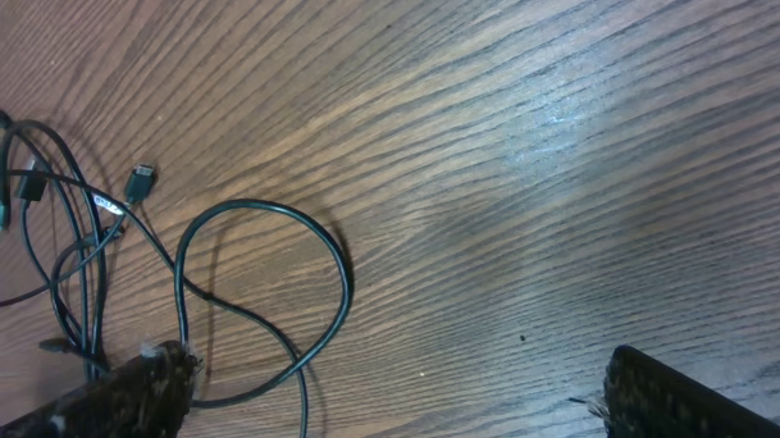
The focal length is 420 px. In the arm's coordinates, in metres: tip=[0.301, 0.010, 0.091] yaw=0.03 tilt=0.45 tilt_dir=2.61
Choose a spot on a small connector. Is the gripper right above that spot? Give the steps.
Small connector: pixel (141, 181)
Spot straight below the gripper: (492, 250)
Gap right in the picture ≈ -0.228 m
Gap up in the picture ≈ 0.020 m
Picture right, in the arm's axes = (cos(yaw), sin(yaw)) = (cos(0.03), sin(0.03)) = (1.000, 0.030)
Picture up, in the arm's axes = (-sin(yaw), cos(yaw)) = (-0.030, 1.000)
Move = gap right × picture right + gap up × picture up = -0.228 × (1.000, 0.030) + 0.020 × (-0.030, 1.000) = (-0.229, 0.013) m
Goal = tip + move = (0.301, 0.010) + (-0.229, 0.013) = (0.072, 0.023) m
Length of the move = √((-0.229)² + 0.013²) = 0.229 m
Lined up (within 0.02 m)? 0.229 ≥ 0.02, so no
